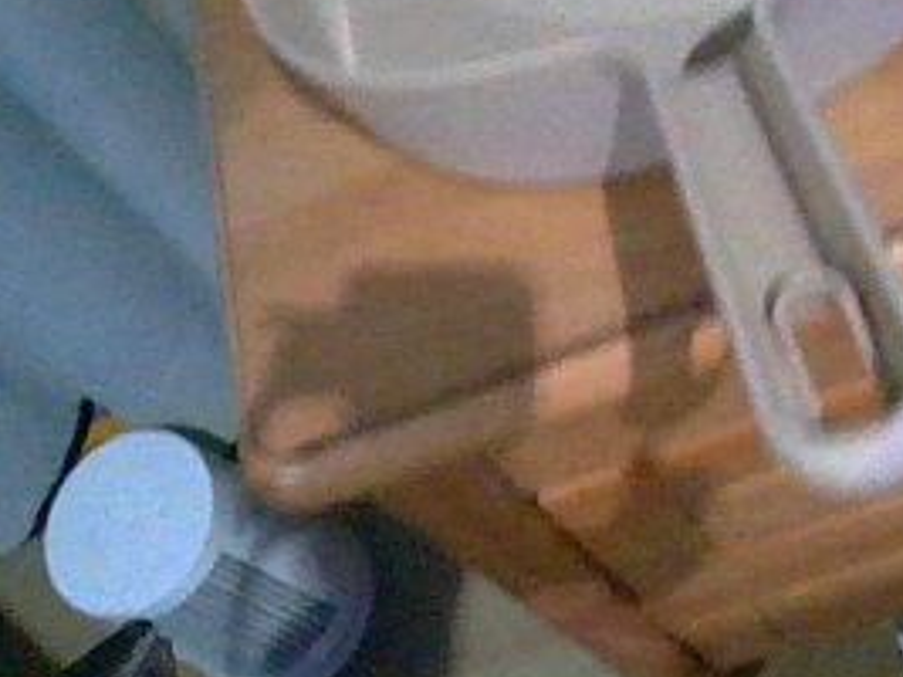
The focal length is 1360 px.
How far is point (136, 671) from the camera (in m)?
0.093
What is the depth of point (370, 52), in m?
0.391
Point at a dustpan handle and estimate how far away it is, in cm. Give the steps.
Location: (789, 242)
Edge pixels: (718, 301), (881, 236)
Apparent size = √((881 − 718)² + (301 − 236)²) = 175 px
Real size ≈ 3.0 cm
Distance from the camera = focal length × real size ÷ apparent size = 1360 × 3.0 ÷ 175 = 23.3 cm
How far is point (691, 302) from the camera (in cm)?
33.1
